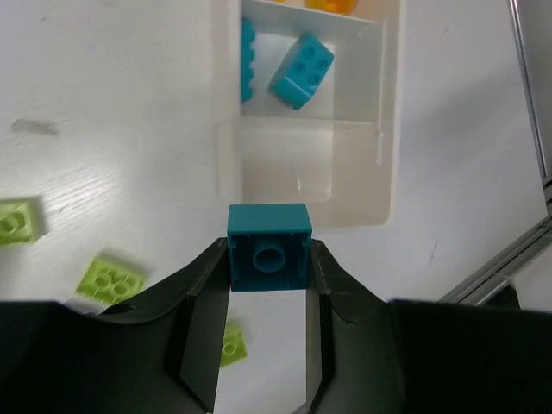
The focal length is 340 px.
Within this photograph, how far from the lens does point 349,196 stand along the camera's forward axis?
1.109 feet

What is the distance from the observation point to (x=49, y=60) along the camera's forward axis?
0.854 ft

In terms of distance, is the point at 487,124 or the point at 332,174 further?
the point at 487,124

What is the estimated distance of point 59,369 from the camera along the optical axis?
43mm

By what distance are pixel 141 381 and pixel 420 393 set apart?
0.05 m

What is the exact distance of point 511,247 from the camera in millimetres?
500

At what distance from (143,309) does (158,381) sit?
1.5cm

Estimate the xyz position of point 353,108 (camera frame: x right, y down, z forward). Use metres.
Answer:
(0.074, -0.098, 0.325)

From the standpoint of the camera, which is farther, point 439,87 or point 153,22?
point 439,87

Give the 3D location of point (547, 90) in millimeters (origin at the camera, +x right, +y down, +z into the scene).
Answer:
(404, -179, 499)

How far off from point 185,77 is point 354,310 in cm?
28.2

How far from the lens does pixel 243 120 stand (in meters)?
0.32

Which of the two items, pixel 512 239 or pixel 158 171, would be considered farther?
pixel 512 239

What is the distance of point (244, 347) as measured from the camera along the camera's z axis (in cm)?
33.4

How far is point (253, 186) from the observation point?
0.33 meters

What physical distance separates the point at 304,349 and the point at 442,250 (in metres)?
0.23

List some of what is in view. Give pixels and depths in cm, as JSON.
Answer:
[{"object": "cyan lego brick", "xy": [269, 246], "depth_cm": 12.8}]

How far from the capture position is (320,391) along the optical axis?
0.08 meters
